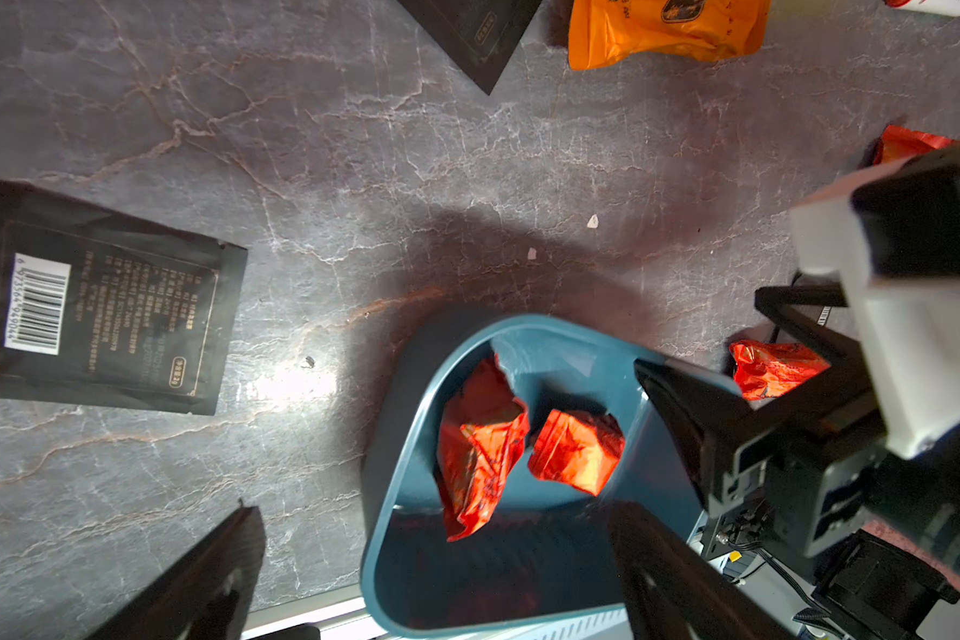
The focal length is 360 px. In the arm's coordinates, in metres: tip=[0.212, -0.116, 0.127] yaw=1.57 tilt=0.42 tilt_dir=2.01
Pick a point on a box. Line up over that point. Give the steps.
Box: pixel (389, 470)
Where the gripper would land: (356, 353)
Error right in the image ≈ 0.001 m
Error up in the image ≈ -0.029 m
Image right, in the arm's axes = (cos(yaw), sin(yaw)) = (cos(1.57), sin(1.57)) = (0.001, 1.000)
Image up, in the arm's axes = (-sin(yaw), cos(yaw)) = (-1.000, 0.001)
Move = error right × image right + error up × image up = 0.001 × (0.001, 1.000) + (-0.029) × (-1.000, 0.001) = (0.029, 0.001) m
Target = tip + move = (0.212, -0.116) + (0.029, 0.001) = (0.241, -0.115) m
Length of the move = √(0.029² + 0.001²) = 0.029 m
Already lined up (within 0.02 m)? 0.029 ≥ 0.02, so no
